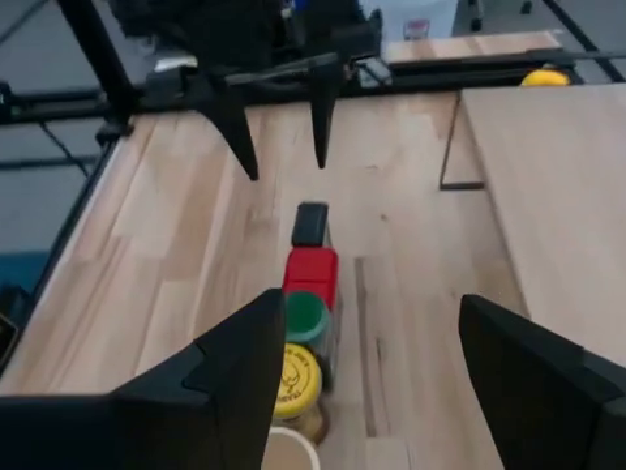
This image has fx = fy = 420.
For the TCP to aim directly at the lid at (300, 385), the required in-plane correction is 35 millimetres to the left and 137 millimetres down.
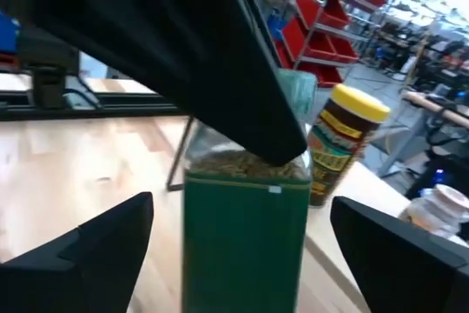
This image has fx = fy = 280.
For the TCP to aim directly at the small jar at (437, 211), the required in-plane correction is 184 millimetres to the right and 75 millimetres down.
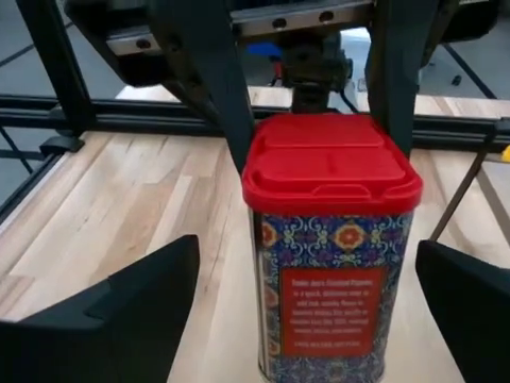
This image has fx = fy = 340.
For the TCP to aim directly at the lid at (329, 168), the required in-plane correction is 3 millimetres to the right and 30 millimetres up.
